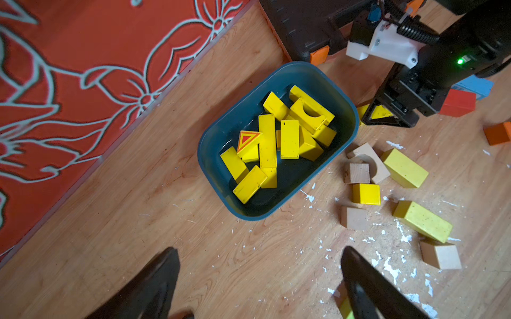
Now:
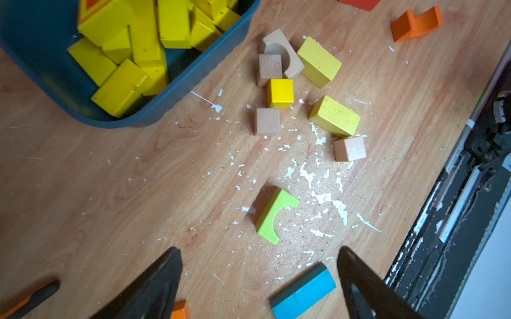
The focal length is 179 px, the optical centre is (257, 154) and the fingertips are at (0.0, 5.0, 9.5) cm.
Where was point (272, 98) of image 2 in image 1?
[361, 199]
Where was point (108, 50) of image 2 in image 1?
[245, 159]
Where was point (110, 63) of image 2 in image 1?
[243, 164]
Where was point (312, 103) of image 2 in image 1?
[396, 201]
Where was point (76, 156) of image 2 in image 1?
[213, 224]
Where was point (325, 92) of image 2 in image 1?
[410, 192]
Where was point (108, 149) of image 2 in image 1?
[233, 221]
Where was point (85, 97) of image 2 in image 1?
[225, 185]
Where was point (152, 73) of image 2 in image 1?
[268, 173]
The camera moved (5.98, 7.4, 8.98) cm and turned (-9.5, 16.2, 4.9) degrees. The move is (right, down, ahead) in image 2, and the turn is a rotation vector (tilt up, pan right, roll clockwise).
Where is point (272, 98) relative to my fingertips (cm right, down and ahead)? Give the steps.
Same point in image 1: (361, 199)
Lens distortion: small, but non-square pixels can throw off triangulation
Depth ~ 23.0 cm
Right of the camera ~ 1.9 cm
Down from the camera ~ -6.8 cm
From the fingertips = (right, down, depth) - fingertips = (1.9, -6.8, 23.0) - (0.0, 5.0, 9.5) = (1.9, -11.8, 13.5) cm
If I closed now, would that point be between the fingertips? no
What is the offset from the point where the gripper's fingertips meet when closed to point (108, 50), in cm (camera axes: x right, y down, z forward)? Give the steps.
Same point in image 1: (245, 159)
Lens distortion: small
With the camera's turn undone = (245, 159) rotated by (9.5, -16.2, -4.9) degrees = (190, 132)
Parallax in x = 190 - 108 = 82 px
Pixels from centre = 190 - 257 = -67 px
Depth = (focal length * move right - pixels from centre * move ahead) / parallax = (179 * 5.98 - (-67) * 8.98) / 82 = (1070.42 - (-601.66)) / 82 = 1672.08 / 82 = 20.4 cm
Right of the camera ~ -17.1 cm
Down from the camera ~ -11.2 cm
From the fingertips = (right, down, depth) - fingertips = (-17.1, -11.2, 20.4) - (0.0, 5.0, 9.5) = (-17.1, -16.2, 10.9) cm
If I closed now, would that point be between the fingertips? no
